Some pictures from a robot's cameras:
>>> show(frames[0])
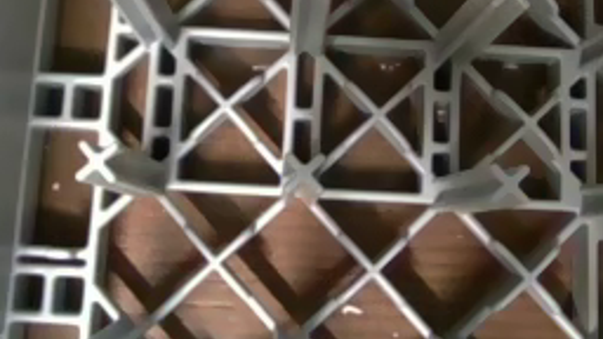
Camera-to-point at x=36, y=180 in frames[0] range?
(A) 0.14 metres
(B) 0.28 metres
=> B
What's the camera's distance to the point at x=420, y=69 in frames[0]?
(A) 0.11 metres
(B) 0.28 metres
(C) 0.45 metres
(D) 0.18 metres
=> B
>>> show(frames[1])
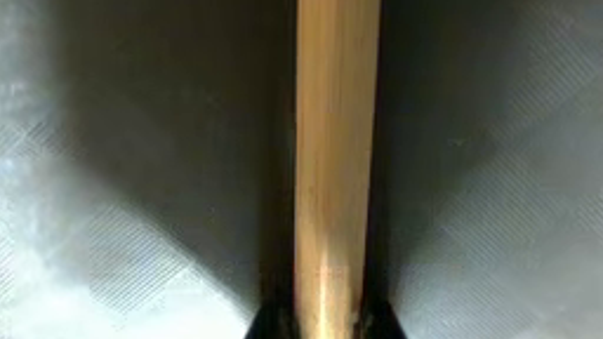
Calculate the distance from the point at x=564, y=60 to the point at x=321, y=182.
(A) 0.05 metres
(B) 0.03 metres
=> B
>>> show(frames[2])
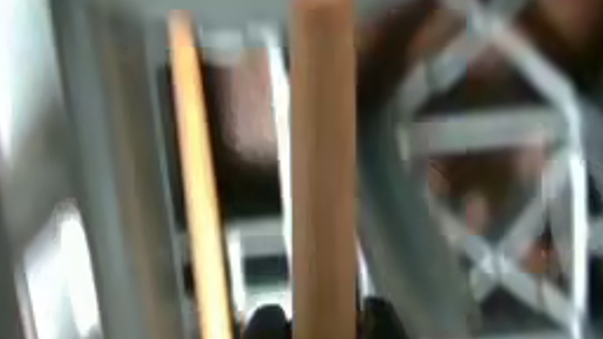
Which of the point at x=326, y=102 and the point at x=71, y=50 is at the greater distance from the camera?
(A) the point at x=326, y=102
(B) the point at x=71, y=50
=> B
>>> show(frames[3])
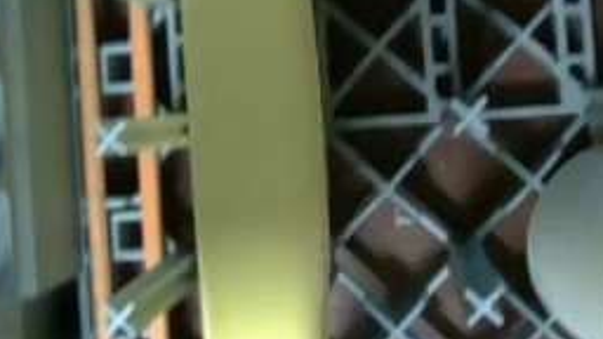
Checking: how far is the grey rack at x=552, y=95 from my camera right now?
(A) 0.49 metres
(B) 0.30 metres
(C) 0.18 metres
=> B
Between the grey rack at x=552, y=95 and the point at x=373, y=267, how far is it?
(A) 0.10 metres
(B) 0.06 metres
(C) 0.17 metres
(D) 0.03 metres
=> A
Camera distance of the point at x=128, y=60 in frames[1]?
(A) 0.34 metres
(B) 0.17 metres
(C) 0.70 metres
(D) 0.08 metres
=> D
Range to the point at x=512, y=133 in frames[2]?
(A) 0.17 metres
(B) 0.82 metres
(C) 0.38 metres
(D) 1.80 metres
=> A
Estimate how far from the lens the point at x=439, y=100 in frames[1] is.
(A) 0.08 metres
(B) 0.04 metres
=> A
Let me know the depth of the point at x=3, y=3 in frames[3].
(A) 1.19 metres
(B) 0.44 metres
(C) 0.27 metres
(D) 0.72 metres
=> C
